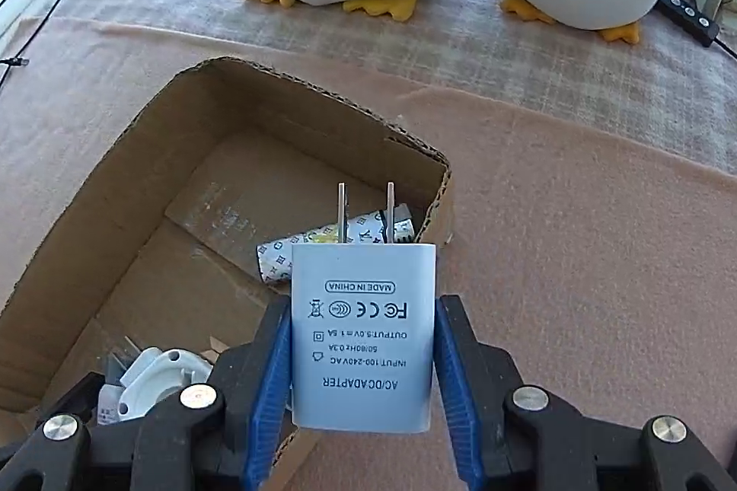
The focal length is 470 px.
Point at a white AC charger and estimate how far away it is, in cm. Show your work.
Pixel: (361, 329)
Opposite edges: (291, 305), (434, 310)
Size in the image = √((434 - 291)² + (310 - 305)²) = 143 px
True size ≈ 3.4 cm
Distance = focal length × true size / size in the image = 470 × 3.4 / 143 = 11.2 cm
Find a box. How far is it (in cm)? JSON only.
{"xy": [71, 207], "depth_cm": 22.1}
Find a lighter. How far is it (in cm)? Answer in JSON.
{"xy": [278, 259], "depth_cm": 23.3}
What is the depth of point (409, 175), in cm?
22.1
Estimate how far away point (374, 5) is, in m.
0.331
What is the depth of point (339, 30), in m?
0.334
